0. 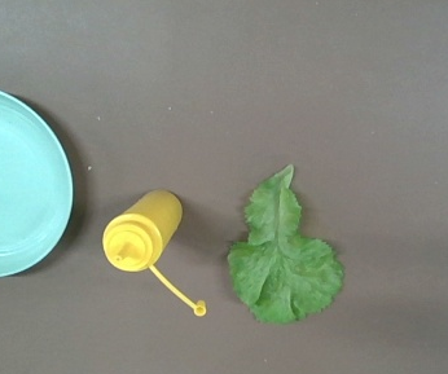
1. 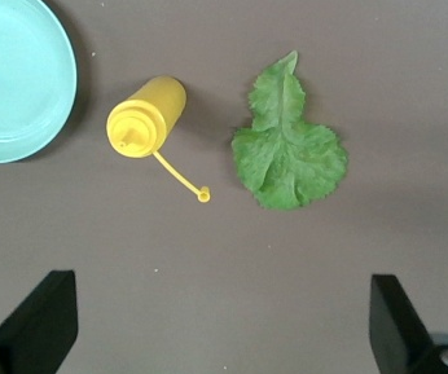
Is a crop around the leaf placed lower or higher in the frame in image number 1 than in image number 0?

higher

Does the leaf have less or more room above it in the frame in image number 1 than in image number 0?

less

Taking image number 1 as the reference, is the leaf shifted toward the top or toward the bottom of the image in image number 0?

toward the bottom

